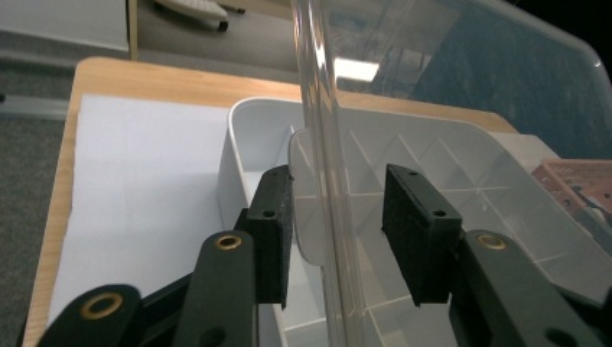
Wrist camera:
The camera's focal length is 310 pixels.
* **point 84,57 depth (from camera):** 117.7 cm.
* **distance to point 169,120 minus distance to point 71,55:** -85.7 cm.
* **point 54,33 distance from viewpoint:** 108.4 cm.
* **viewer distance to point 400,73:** 17.5 cm.
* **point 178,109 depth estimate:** 31.5 cm.
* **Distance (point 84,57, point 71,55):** 4.0 cm.
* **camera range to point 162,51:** 139.1 cm.
